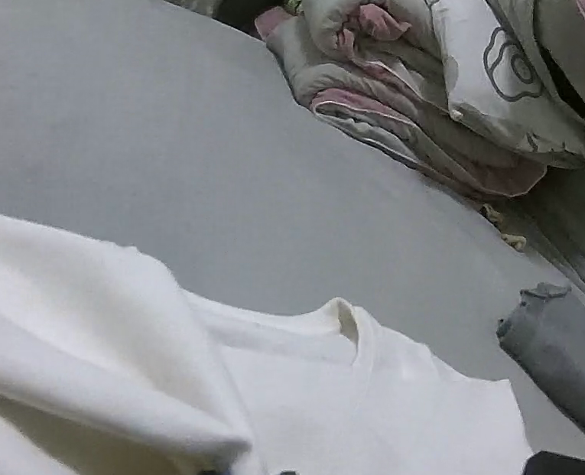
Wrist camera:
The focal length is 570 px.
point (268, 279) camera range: 34.3 cm
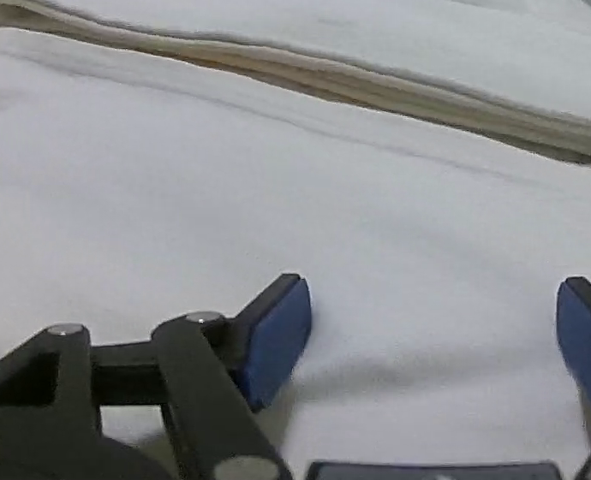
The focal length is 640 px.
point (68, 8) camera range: 27.8 cm
